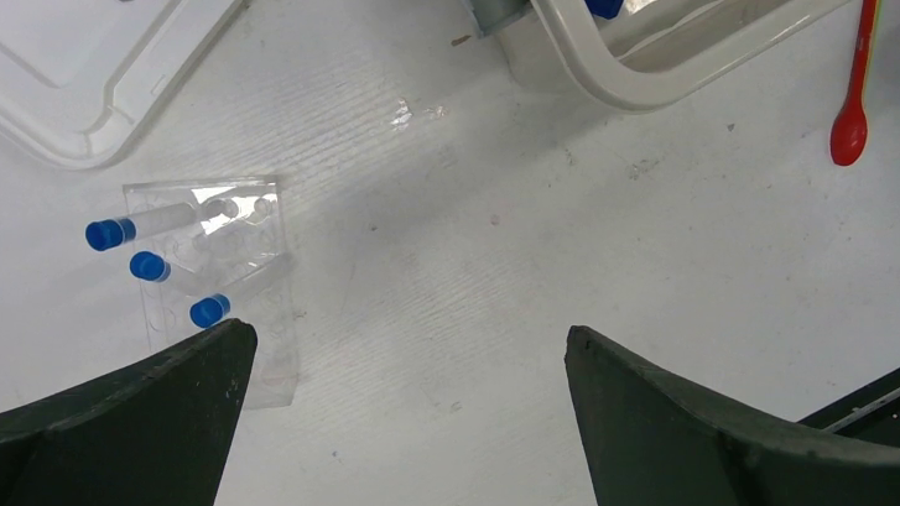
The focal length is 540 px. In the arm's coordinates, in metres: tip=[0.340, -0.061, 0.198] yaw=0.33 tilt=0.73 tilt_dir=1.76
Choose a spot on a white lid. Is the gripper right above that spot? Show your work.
White lid: at (58, 57)
Where the gripper would land: (384, 252)
Gap right in the picture ≈ -0.179 m
Gap up in the picture ≈ 0.111 m
Picture right, in the arm's axes = (cos(yaw), sin(yaw)) = (cos(0.33), sin(0.33)) = (0.946, 0.324)
Picture up, in the arm's axes = (-sin(yaw), cos(yaw)) = (-0.324, 0.946)
Move = gap right · picture right + gap up · picture up = -0.179 · (0.946, 0.324) + 0.111 · (-0.324, 0.946) = (-0.205, 0.047) m
New position = tip + move = (0.340, -0.061) + (-0.205, 0.047) = (0.135, -0.014) m
Distance to move = √((-0.205)² + 0.047²) = 0.210 m
Lined up (within 0.02 m)? 0.210 ≥ 0.02, so no
